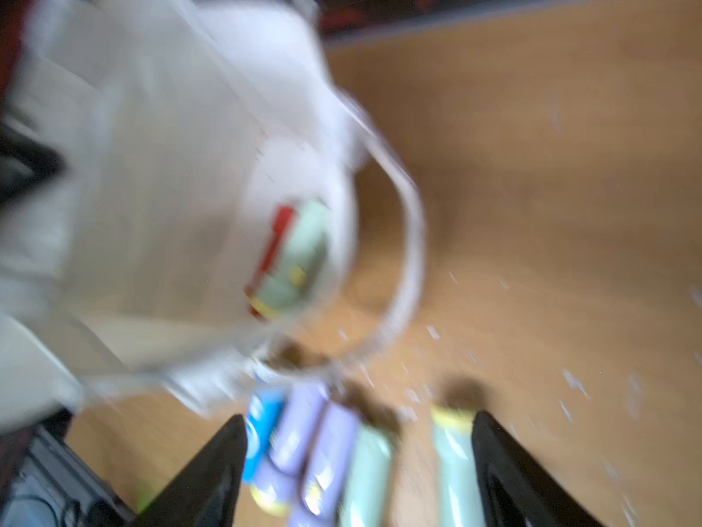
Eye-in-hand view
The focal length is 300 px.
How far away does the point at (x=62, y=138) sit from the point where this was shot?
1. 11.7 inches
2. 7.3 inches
2.

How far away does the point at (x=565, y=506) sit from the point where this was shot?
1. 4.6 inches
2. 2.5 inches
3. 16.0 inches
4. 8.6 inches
2.

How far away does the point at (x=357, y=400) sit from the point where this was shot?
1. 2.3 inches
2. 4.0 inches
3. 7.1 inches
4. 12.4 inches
4.

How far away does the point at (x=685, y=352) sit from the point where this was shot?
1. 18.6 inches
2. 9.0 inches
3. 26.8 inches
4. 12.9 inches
2.

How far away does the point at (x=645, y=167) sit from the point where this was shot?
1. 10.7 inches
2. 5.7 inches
1.

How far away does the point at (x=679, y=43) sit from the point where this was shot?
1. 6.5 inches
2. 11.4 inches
2.

